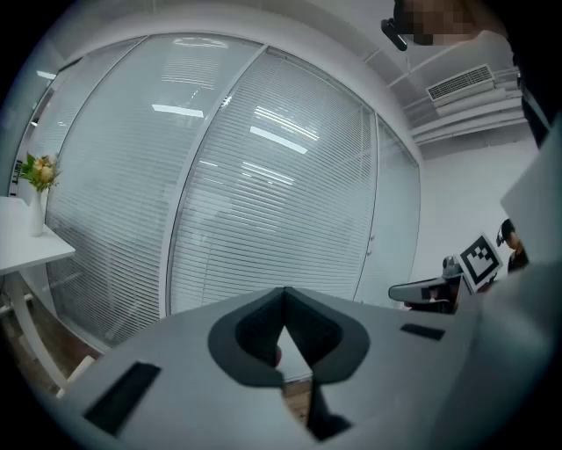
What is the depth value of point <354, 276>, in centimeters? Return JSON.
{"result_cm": 69.4}

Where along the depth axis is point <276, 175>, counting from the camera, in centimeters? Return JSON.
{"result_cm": 49.4}

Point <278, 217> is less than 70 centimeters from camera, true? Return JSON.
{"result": true}

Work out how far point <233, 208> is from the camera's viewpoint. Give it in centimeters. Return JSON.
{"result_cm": 43.9}

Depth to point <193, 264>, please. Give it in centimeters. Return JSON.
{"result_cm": 39.2}

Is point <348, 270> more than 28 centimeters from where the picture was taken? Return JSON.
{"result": true}

